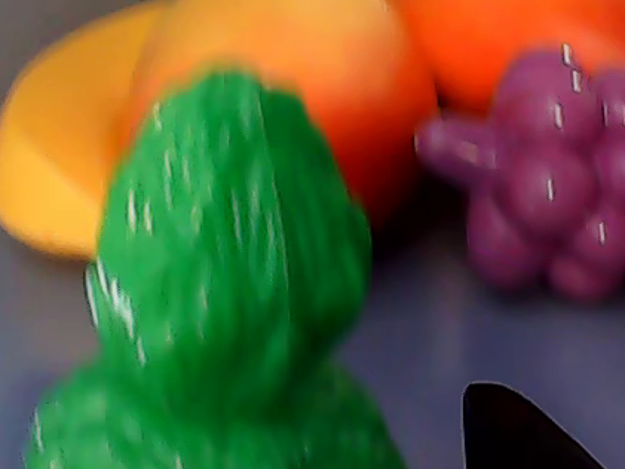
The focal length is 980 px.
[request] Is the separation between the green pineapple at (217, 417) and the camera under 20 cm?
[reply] Yes.
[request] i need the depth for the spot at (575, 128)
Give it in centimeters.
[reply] Around 16.5 cm.
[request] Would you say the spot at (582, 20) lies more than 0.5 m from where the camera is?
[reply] No.
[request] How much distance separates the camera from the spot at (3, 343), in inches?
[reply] I'd say 7.5 in.
